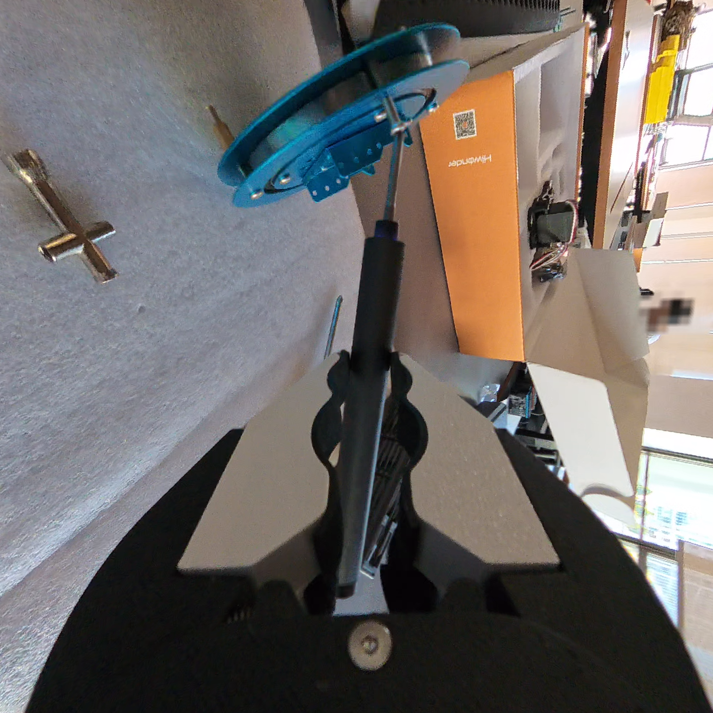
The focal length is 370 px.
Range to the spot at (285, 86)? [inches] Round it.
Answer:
Estimated at 9 inches.
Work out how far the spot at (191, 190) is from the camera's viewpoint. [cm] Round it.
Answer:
19 centimeters or so.
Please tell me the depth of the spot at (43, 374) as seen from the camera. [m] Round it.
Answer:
About 0.15 meters from the camera.
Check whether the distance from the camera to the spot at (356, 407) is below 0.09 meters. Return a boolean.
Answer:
false
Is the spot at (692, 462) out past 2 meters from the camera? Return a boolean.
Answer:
true
